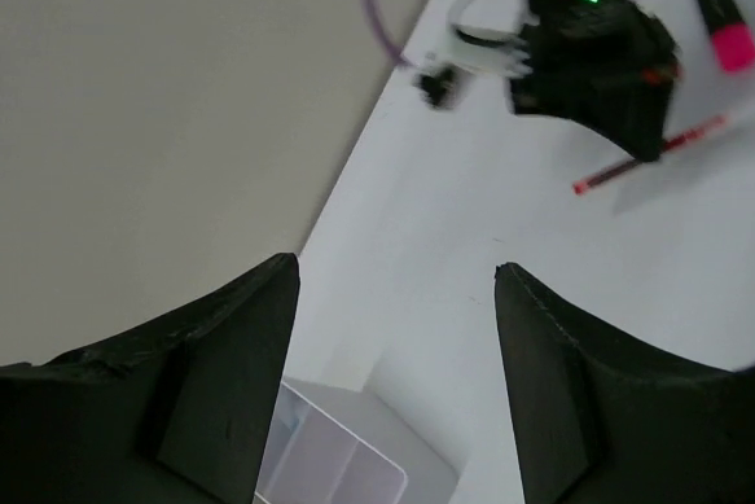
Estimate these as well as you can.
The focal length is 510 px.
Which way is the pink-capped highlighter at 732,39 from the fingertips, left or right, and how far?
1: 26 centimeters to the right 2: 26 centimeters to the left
1
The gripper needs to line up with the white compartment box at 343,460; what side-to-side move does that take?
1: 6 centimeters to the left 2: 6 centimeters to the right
1
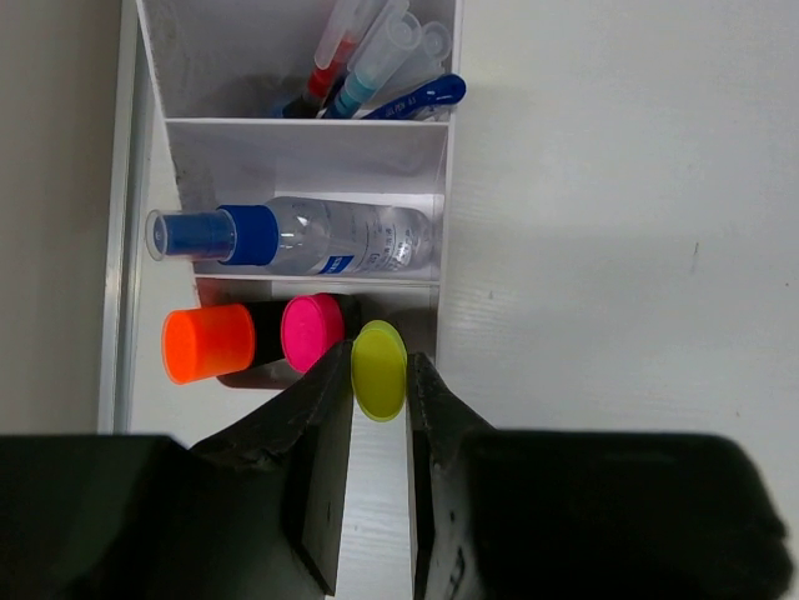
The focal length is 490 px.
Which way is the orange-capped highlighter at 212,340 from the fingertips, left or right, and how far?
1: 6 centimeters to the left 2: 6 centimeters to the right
1
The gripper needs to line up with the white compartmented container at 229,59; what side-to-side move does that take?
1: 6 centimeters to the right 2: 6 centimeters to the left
2
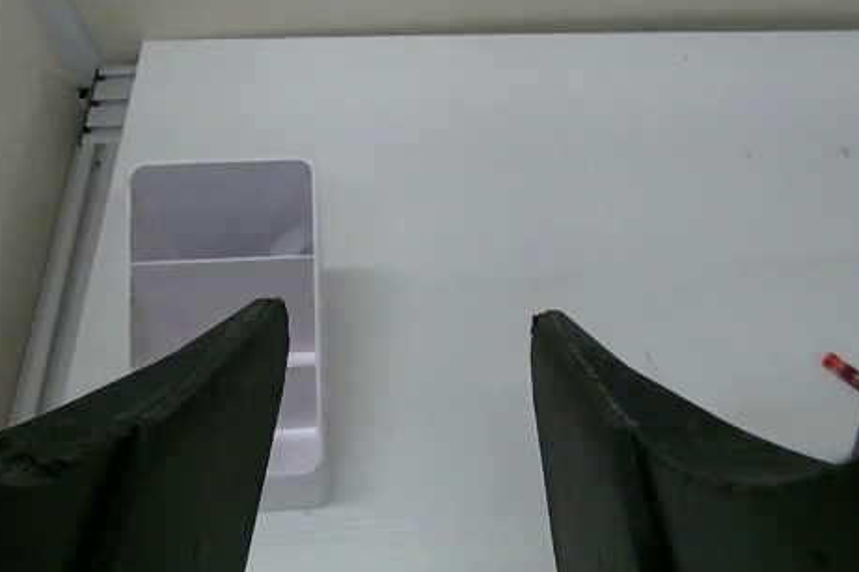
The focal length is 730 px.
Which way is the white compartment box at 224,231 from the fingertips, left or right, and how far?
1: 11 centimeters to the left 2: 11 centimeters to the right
1
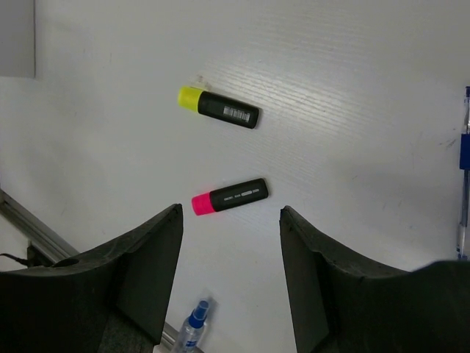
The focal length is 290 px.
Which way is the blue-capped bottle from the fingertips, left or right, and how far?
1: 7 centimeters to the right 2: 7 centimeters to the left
2
